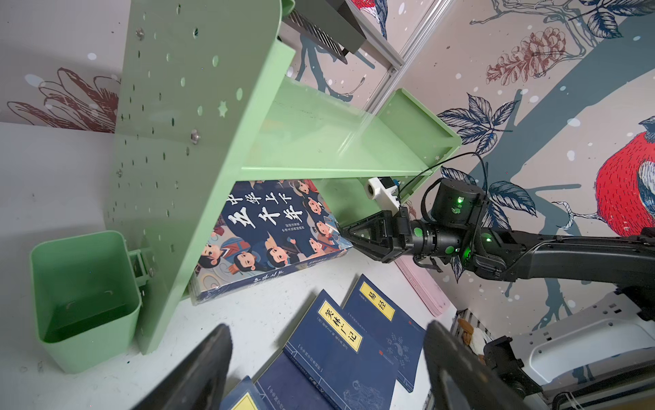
(1) Next, the distance between the spot at pixel (289, 171) and the spot at pixel (470, 395). (in cm) Answer in a sentence.
Solution: The distance separating the spot at pixel (289, 171) and the spot at pixel (470, 395) is roughly 14.9 centimetres.
(2) Depth check: which is nearer the camera, the spot at pixel (361, 379) or the spot at pixel (289, 171)? Answer in a sentence.
Solution: Looking at the spot at pixel (361, 379) and the spot at pixel (289, 171), what sits nearer the lens is the spot at pixel (289, 171).
(3) Now find how far the spot at pixel (361, 379) is from the spot at pixel (592, 259). (in cm) Reply in plain English.
Solution: Straight-line distance, the spot at pixel (592, 259) to the spot at pixel (361, 379): 37.7 centimetres.
(4) I'd like the distance from the camera to the spot at pixel (592, 259). (in cm) Answer in a sentence.
Solution: From the viewpoint of this photo, the spot at pixel (592, 259) is 32.7 centimetres away.
(5) What's the straight distance from the spot at pixel (486, 73) over to the spot at pixel (145, 93)? (in cm) Answer in a sentence.
Solution: From the spot at pixel (486, 73) to the spot at pixel (145, 93) it is 83.9 centimetres.
